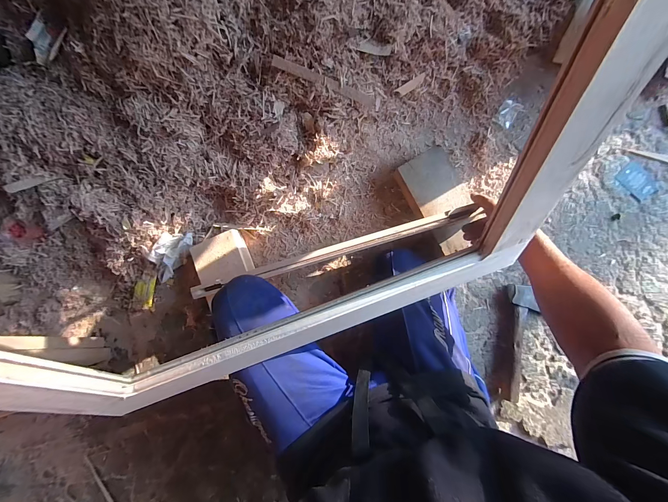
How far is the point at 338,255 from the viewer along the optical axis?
610mm

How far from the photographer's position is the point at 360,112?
0.655 metres

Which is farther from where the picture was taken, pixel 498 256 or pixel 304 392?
pixel 304 392

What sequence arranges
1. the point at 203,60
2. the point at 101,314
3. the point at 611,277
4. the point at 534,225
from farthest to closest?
the point at 101,314 > the point at 611,277 > the point at 203,60 > the point at 534,225

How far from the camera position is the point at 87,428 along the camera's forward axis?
2.495ft

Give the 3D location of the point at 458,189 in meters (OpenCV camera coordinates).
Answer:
(0.291, -0.142, 0.659)

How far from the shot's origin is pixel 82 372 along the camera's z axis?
1.082ft

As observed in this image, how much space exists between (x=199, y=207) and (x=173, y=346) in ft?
1.259

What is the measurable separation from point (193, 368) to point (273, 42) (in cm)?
63.0

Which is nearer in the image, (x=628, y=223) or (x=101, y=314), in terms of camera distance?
(x=628, y=223)

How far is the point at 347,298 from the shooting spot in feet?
1.277

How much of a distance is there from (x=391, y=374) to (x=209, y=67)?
70.9 centimetres

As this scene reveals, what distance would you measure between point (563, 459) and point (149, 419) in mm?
897

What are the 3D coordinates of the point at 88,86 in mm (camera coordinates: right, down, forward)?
(-523, -351, 602)

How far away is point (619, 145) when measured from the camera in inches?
26.66

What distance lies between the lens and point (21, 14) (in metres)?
0.604

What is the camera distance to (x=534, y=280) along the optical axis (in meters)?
0.445

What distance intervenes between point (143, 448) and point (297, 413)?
0.615 metres

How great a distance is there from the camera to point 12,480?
0.765 m

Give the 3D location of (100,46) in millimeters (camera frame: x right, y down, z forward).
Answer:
(-458, -399, 552)

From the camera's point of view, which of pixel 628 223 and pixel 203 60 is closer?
pixel 203 60

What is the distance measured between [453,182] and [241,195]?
20.12 inches

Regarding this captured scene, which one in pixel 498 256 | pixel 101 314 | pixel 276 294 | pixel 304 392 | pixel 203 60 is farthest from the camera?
pixel 101 314
